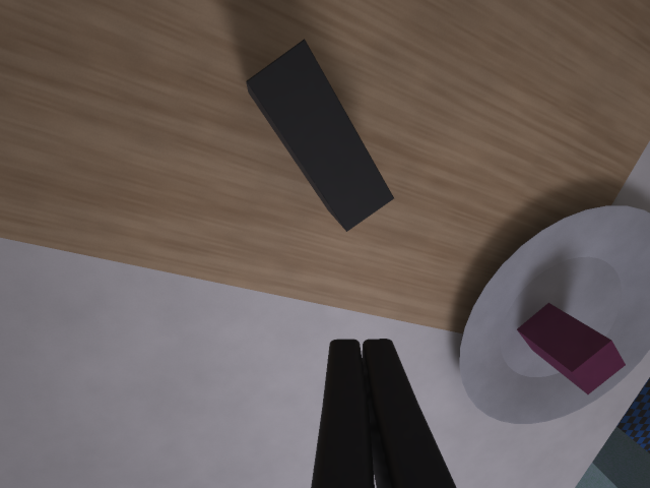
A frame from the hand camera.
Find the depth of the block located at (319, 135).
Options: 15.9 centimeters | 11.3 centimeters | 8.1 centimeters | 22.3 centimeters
15.9 centimeters
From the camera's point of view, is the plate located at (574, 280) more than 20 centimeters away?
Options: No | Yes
Yes
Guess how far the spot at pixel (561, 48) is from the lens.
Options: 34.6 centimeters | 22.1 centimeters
22.1 centimeters
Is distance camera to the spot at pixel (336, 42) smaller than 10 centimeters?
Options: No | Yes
No
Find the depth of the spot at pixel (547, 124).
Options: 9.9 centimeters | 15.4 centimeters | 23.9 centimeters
23.9 centimeters
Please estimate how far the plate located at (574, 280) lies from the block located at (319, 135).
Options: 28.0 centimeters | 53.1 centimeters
28.0 centimeters
